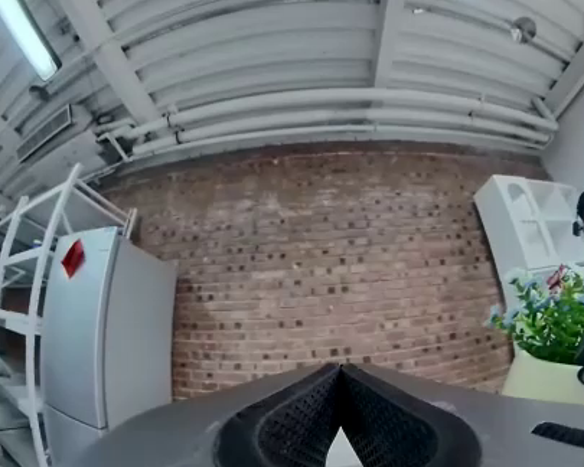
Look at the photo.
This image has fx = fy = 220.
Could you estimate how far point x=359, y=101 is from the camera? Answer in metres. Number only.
1.397
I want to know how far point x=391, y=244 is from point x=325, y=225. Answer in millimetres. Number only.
432
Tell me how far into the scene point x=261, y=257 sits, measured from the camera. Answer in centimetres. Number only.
134.6
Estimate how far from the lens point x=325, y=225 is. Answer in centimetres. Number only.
136.6
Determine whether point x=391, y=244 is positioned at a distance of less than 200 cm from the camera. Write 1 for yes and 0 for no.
1
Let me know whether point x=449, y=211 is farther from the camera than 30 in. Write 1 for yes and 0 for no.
1
